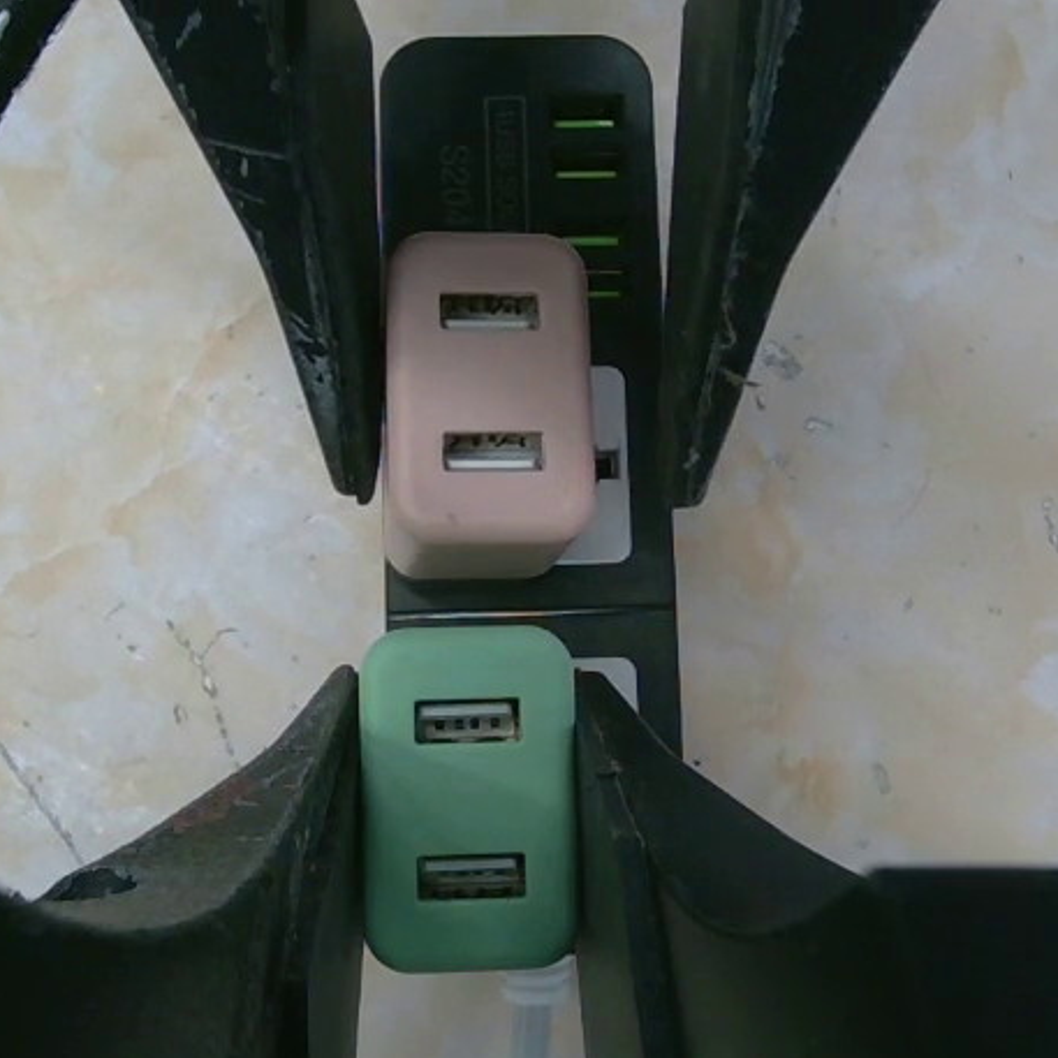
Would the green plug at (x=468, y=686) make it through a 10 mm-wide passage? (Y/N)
N
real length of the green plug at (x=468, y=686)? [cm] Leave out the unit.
3.8
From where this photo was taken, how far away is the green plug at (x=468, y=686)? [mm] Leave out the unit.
117
